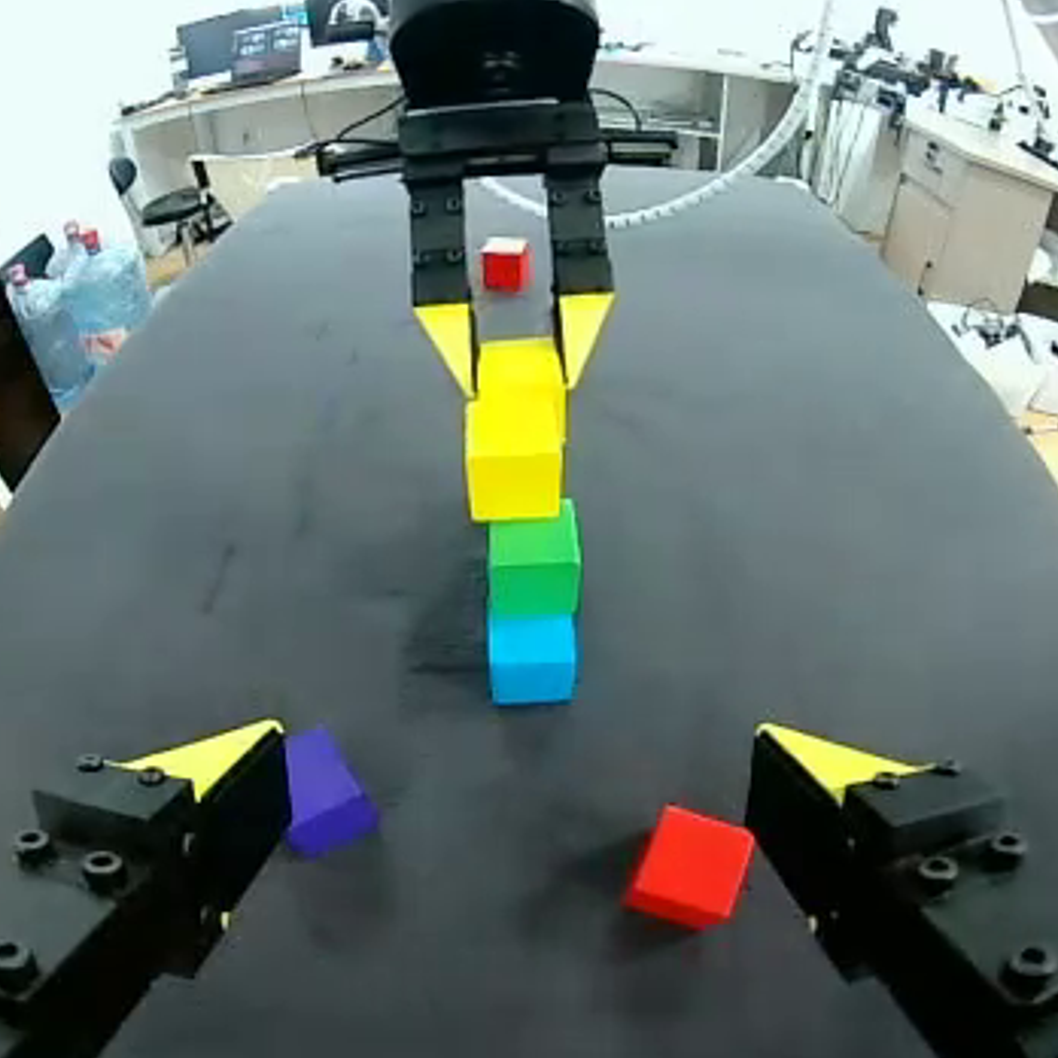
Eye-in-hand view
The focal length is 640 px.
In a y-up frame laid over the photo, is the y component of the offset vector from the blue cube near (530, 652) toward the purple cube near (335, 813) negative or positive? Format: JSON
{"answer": "negative"}
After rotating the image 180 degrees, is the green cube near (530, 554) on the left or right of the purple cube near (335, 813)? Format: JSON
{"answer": "left"}
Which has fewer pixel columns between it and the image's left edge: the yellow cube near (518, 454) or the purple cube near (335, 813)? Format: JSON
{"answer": "the purple cube"}
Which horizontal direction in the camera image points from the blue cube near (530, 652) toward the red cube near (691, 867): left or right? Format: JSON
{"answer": "right"}
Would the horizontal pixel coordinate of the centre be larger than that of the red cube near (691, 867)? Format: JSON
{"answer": "no"}
